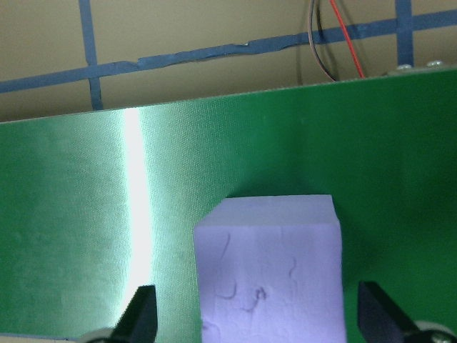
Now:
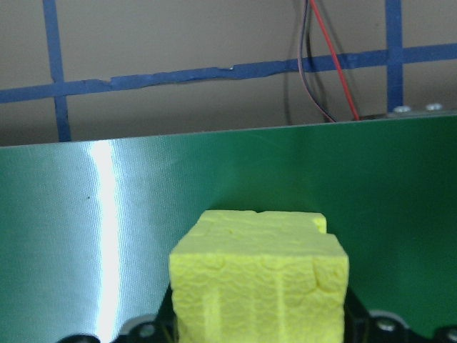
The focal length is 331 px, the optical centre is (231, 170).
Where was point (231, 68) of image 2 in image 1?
[247, 44]
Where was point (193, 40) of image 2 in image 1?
[211, 19]
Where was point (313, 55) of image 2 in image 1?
[324, 27]
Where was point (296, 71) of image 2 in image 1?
[307, 43]
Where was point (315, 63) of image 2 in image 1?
[326, 35]
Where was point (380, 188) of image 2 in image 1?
[381, 145]
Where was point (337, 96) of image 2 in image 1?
[348, 66]
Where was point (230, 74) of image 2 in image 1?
[246, 50]
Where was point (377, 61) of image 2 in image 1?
[387, 29]
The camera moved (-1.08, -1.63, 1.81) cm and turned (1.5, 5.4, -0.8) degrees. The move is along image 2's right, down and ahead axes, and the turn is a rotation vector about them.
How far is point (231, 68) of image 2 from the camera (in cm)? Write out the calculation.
Match in image 1: (247, 44)
Lens distortion: small
Without the rotation = (247, 44) rotated by (-1.5, -5.4, 0.8) degrees = (217, 54)
Shift in x = 217 - 231 = -14 px
Pixels from centre = 217 - 231 = -14 px
Depth = (focal length · move right - pixels from centre · move ahead) / shift = (331 · (-1.08) - (-14) · 1.81) / (-14) = (-357.48 - (-25.34)) / (-14) = -332.14 / (-14) = 23.7 cm
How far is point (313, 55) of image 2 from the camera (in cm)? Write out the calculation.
Match in image 1: (324, 27)
Lens distortion: small
Without the rotation = (324, 27) rotated by (-1.5, -5.4, 0.8) degrees = (292, 41)
Shift in x = 292 - 313 = -21 px
Pixels from centre = 292 - 231 = 61 px
Depth = (focal length · move right - pixels from centre · move ahead) / shift = (331 · (-1.08) - 61 · 1.81) / (-21) = (-357.48 - 110.41) / (-21) = -467.89 / (-21) = 22.3 cm
